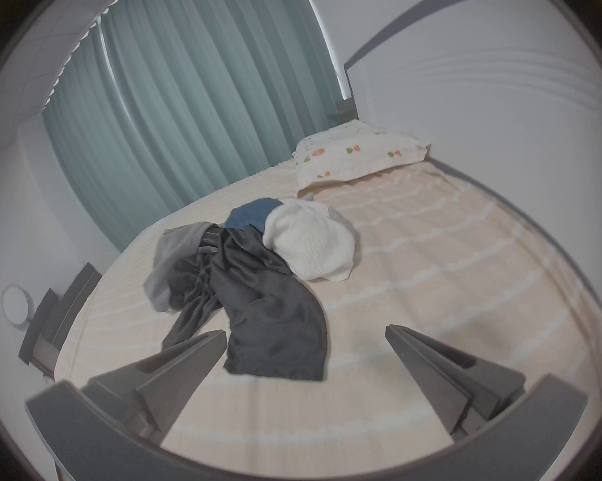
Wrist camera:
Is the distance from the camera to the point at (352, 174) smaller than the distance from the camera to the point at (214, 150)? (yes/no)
yes
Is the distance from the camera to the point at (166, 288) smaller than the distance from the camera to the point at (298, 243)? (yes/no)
no
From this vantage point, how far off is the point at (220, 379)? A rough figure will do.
8 in
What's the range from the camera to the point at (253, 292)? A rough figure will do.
10 in
